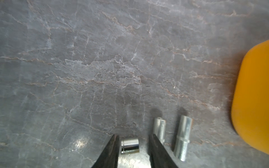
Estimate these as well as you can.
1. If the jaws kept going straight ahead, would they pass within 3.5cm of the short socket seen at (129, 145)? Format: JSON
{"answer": true}
